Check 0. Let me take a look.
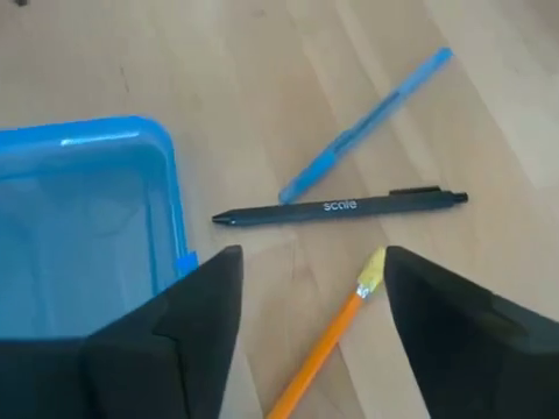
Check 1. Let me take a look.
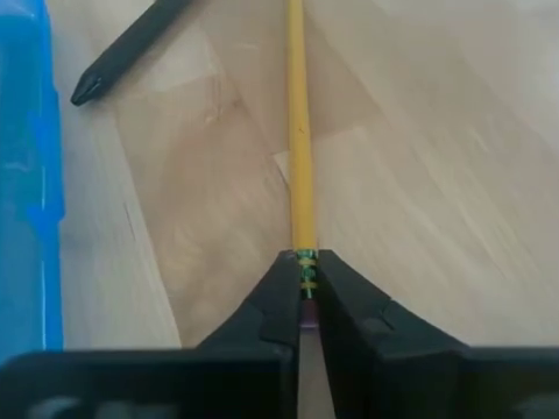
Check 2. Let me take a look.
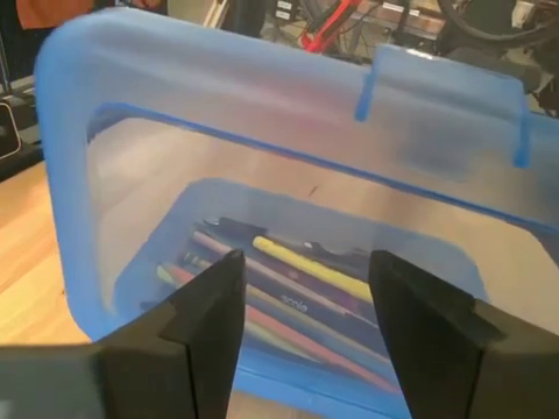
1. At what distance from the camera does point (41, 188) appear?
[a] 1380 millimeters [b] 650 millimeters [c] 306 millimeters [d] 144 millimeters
c
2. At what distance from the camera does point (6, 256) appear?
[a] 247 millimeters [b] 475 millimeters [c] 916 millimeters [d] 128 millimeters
a
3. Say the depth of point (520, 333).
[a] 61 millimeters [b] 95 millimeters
a
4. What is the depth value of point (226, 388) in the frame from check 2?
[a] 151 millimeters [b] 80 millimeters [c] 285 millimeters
b
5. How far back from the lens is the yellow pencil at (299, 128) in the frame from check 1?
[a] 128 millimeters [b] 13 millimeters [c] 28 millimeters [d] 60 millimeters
a
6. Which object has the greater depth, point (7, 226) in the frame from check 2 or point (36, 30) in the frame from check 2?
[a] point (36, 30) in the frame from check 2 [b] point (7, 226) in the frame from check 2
a
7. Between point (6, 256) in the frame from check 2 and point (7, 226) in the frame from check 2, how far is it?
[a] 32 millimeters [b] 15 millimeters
a
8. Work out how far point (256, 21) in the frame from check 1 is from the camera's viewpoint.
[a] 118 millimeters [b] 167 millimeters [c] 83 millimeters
b
